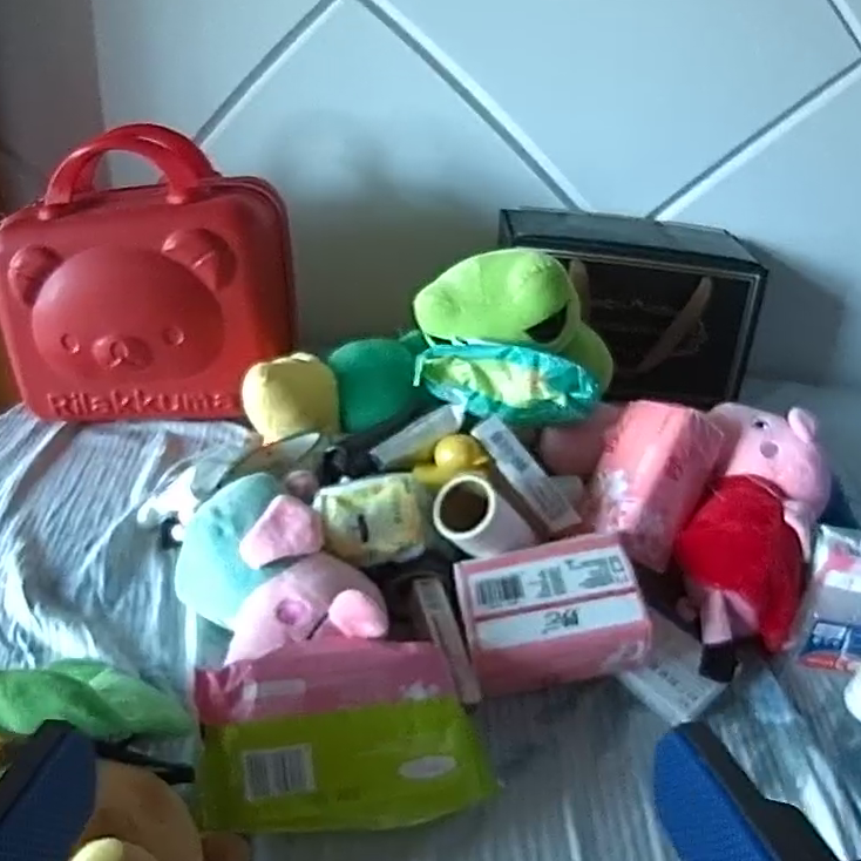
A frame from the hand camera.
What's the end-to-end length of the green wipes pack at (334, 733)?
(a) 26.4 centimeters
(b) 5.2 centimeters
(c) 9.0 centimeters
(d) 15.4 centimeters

d

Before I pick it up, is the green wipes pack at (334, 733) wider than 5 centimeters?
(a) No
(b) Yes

b

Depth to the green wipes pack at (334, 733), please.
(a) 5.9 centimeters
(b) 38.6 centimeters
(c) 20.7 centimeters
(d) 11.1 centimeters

b

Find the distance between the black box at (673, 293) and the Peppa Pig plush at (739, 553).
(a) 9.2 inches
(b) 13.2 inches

b

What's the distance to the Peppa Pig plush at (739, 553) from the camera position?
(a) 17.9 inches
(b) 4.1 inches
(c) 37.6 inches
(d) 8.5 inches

a

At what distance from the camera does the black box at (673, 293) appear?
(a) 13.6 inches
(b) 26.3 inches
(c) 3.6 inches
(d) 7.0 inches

b

